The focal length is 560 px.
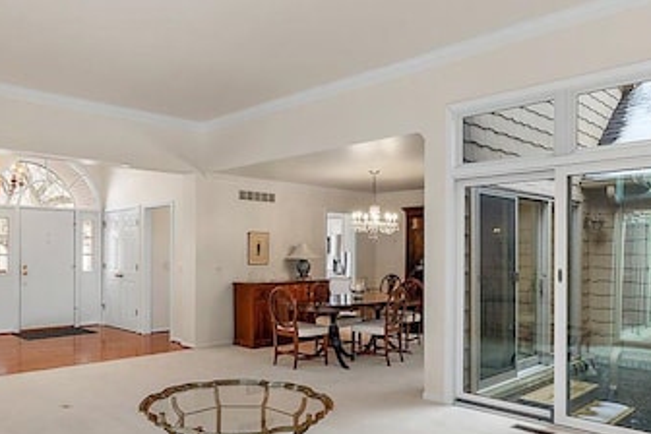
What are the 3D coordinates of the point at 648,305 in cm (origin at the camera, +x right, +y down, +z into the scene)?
(216, 61, 396)

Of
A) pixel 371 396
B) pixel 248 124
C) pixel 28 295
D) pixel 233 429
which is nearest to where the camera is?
pixel 233 429

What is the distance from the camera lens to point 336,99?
5761mm

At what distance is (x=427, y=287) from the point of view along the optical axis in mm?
4878

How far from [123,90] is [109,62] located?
831 millimetres

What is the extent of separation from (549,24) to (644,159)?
1.17m

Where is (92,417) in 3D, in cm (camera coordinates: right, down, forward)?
(-183, 157, 411)

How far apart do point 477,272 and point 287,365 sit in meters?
2.59

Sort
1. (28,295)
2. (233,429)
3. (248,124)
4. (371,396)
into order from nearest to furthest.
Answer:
(233,429), (371,396), (248,124), (28,295)

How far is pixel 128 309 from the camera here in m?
9.00

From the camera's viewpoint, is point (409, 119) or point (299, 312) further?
point (299, 312)

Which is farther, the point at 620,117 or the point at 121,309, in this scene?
the point at 121,309

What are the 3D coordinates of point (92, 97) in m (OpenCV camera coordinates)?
(-2.53, -1.28, 5.92)

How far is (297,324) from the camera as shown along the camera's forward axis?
6.16 meters

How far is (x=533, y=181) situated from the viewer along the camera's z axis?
4599mm

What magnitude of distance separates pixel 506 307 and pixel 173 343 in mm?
4729

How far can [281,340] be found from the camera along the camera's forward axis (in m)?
7.59

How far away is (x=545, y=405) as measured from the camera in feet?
14.5

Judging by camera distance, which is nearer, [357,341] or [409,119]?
[409,119]

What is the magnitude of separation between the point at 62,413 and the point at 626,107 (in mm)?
4732

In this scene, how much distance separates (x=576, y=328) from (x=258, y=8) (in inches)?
128

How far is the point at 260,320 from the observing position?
7.52m

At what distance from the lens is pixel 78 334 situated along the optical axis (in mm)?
8354
